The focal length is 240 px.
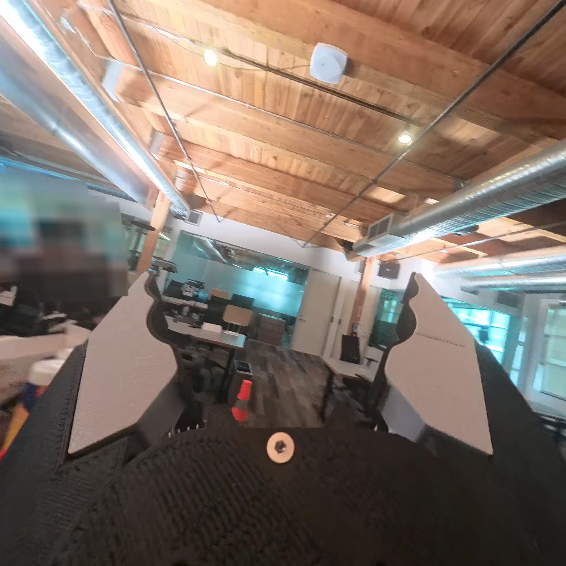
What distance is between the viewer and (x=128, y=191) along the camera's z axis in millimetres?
4168

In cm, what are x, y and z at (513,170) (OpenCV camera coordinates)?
(184.1, -89.5, 189.5)

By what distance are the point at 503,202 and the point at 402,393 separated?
284.5cm

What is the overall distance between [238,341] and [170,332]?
0.747 m

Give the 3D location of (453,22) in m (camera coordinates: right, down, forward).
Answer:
(1.193, -1.821, 1.662)

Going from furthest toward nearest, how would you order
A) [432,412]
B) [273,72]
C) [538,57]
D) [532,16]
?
[273,72] → [538,57] → [532,16] → [432,412]

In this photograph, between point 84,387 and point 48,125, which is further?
point 48,125

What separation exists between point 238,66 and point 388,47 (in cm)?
146.8

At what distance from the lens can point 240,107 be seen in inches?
112.95

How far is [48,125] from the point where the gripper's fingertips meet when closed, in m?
3.894

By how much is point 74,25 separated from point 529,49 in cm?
382.9

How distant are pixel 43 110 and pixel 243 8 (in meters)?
2.444

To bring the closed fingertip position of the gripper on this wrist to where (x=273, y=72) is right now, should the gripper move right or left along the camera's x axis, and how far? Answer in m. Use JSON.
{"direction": "left", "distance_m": 0.094}

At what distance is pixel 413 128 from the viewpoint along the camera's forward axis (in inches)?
101.31

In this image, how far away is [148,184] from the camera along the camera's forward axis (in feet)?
16.217

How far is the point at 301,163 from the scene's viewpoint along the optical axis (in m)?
3.758

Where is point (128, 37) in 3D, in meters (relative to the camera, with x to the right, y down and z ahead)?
(-1.176, -1.865, 1.802)

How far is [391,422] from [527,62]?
9.760ft

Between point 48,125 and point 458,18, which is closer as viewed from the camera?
point 458,18

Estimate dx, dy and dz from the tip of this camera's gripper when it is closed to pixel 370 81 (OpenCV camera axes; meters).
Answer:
(0.678, -1.536, 1.676)

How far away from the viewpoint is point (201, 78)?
2675 mm

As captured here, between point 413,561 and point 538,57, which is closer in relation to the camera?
point 413,561

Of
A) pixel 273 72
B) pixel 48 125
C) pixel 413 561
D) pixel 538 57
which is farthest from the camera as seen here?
pixel 48 125

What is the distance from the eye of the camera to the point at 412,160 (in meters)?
3.047

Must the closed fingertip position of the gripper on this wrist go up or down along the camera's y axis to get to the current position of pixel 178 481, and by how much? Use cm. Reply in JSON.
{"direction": "down", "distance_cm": 5.1}

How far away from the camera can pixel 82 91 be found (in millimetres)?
2165

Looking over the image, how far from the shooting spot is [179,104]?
2.789 meters
